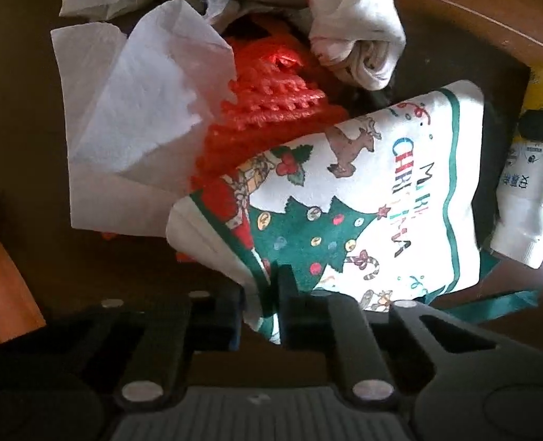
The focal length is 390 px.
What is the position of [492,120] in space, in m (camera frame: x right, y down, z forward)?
(0.147, -0.062, 0.226)

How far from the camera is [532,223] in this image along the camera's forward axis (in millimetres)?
198

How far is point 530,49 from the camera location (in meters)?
0.23

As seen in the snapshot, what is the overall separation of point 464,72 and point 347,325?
21.8cm

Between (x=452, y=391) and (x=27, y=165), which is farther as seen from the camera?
(x=27, y=165)

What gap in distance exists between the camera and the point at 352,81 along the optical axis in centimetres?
18.0

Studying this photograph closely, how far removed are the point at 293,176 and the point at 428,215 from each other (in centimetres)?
7.5

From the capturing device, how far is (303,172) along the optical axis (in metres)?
0.15

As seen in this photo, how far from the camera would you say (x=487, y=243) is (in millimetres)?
228

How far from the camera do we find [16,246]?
0.771 feet

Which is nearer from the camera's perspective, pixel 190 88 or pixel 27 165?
pixel 190 88

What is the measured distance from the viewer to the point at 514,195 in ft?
0.67

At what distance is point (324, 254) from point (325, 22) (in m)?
0.10

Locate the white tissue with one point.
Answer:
(136, 105)

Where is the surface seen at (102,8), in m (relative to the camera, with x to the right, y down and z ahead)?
(-0.094, -0.117, 0.183)

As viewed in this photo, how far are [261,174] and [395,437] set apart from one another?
10.6 centimetres

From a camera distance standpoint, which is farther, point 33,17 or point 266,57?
point 33,17

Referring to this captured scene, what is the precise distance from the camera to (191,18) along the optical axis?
0.520 feet
